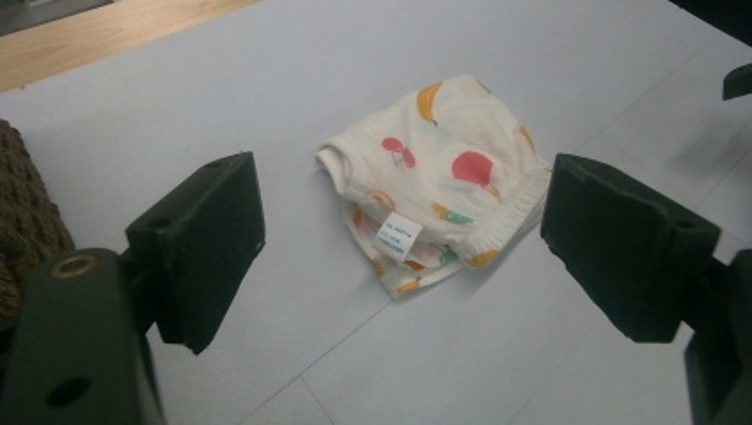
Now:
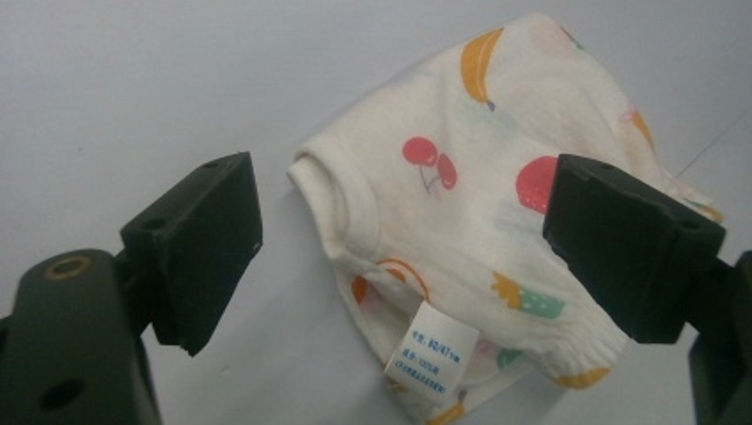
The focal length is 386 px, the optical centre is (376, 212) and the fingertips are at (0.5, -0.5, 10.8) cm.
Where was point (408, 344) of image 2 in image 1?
[384, 228]
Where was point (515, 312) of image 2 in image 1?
[444, 221]
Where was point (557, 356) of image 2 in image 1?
[468, 243]
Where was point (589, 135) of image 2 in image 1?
[494, 139]
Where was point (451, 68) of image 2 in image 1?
[411, 102]
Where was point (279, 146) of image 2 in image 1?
[312, 142]
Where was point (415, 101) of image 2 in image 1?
[390, 119]
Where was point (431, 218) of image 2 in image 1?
[399, 178]
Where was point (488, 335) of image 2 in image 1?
[428, 229]
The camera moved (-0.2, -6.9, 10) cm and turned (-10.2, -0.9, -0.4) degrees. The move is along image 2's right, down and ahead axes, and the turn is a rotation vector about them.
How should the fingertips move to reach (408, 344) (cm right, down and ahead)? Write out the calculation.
In image 1: (384, 228)
Lens distortion: small
With the camera's turn undone = (384, 228) rotated by (10.2, 0.9, 0.4) degrees = (390, 159)
Parallax in y = 159 − 344 = -185 px
Pixels from centre = 159 − 212 = -53 px
Depth = (focal length × move down − pixels from centre × move ahead) ÷ parallax = (386 × (-6.9) − (-53) × 10) ÷ (-185) = (-2663.4 − (-530)) ÷ (-185) = -2133.4 ÷ (-185) = 11.5 cm
Right of the camera = (x − centre x) × depth ÷ focal length = (408 − 376) × 11.5 ÷ 386 = 1.0 cm
Down from the camera = (y − centre y) × depth ÷ focal length = (344 − 212) × 11.5 ÷ 386 = 3.9 cm
From the fingertips = (right, down, depth) − fingertips = (1.0, 3.9, 11.5) − (0.5, -0.5, 10.8) = (0.5, 4.4, 0.7) cm
Would the fingertips close on that exact spot? no
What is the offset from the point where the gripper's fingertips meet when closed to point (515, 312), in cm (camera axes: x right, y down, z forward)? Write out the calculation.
In image 1: (444, 221)
Lens distortion: small
With the camera's turn undone = (444, 221) rotated by (10.2, 0.9, 0.4) degrees = (451, 152)
Parallax in y = 152 − 312 = -160 px
Pixels from centre = 152 − 212 = -60 px
Depth = (focal length × move down − pixels from centre × move ahead) ÷ parallax = (386 × (-6.9) − (-60) × 10) ÷ (-160) = (-2663.4 − (-600)) ÷ (-160) = -2063.4 ÷ (-160) = 12.9 cm
Right of the camera = (x − centre x) × depth ÷ focal length = (515 − 376) × 12.9 ÷ 386 = 4.6 cm
Down from the camera = (y − centre y) × depth ÷ focal length = (312 − 212) × 12.9 ÷ 386 = 3.3 cm
From the fingertips = (right, down, depth) − fingertips = (4.6, 3.3, 12.9) − (0.5, -0.5, 10.8) = (4.1, 3.8, 2.1) cm
Would the fingertips close on that exact spot? no
